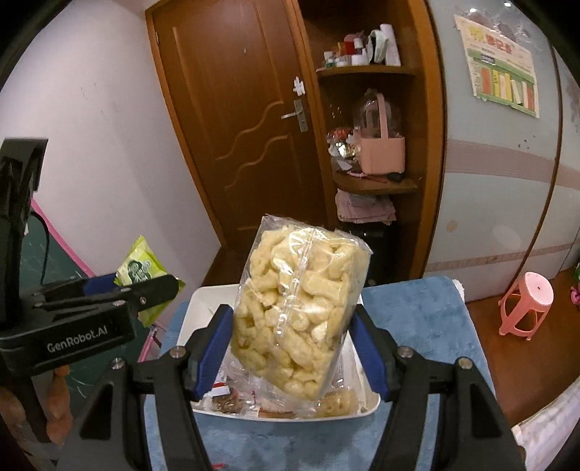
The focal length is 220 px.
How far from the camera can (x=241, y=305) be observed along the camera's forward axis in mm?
114

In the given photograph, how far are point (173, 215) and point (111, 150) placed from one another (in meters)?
0.557

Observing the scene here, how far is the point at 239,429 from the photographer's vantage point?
26.5 centimetres

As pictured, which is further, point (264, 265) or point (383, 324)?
point (383, 324)

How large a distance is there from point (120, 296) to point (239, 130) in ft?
4.248

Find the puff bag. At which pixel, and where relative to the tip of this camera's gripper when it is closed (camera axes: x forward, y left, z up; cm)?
(301, 308), offset (-2.7, -0.4, 0.9)

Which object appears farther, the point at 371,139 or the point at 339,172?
the point at 339,172

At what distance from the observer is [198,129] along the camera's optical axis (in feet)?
3.753

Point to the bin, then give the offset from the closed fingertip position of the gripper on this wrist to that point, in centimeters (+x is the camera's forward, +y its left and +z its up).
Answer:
(192, 319), offset (25.0, 18.8, -9.7)

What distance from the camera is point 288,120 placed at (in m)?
1.084

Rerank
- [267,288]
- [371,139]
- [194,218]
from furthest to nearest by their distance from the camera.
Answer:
[194,218] > [371,139] > [267,288]

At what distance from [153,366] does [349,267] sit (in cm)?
9.8

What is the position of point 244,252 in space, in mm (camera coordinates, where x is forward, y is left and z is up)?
(1712, 363, -26)

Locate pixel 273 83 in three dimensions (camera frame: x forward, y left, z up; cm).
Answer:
(94.6, 9.3, 88.9)

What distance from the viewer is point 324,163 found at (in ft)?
3.984

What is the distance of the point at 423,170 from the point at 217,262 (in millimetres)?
1471

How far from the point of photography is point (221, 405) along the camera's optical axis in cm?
27.8

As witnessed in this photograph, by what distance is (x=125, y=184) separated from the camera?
808 mm

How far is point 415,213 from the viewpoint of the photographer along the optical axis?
709 millimetres
